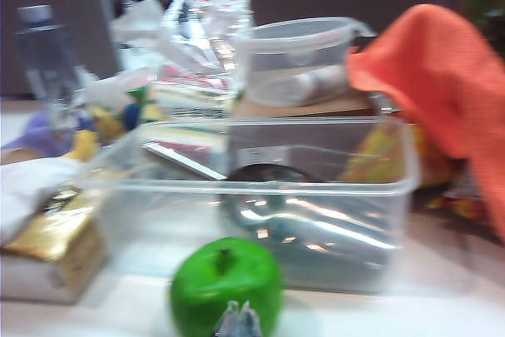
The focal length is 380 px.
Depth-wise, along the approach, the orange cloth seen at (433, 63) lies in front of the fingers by 28 centimeters.
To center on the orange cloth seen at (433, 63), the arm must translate right.
